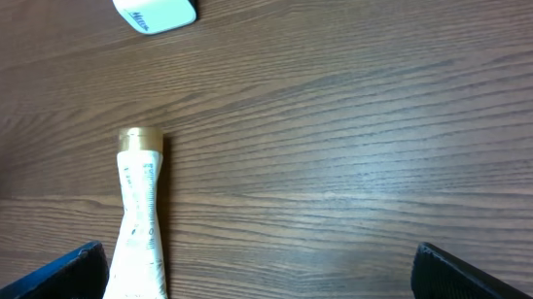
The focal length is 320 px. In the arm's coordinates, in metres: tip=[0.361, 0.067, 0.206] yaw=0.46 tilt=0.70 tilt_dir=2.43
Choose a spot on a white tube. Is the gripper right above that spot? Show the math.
White tube: pixel (136, 296)
Where the gripper would land: (330, 227)
Gap right in the picture: about -0.187 m
Gap up in the picture: about -0.069 m
Picture right, in the arm's axes = (cos(yaw), sin(yaw)) = (cos(0.46), sin(0.46)) = (0.896, 0.444)
Picture up, in the arm's axes = (-sin(yaw), cos(yaw)) = (-0.444, 0.896)
Move = gap right * picture right + gap up * picture up = -0.187 * (0.896, 0.444) + (-0.069) * (-0.444, 0.896) = (-0.137, -0.145) m
Goal = tip + move = (0.361, 0.067) + (-0.137, -0.145) = (0.224, -0.078) m
Distance to move = sqrt((-0.137)^2 + (-0.145)^2) = 0.199 m
Lined up (within 0.02 m)? 0.199 >= 0.02, so no
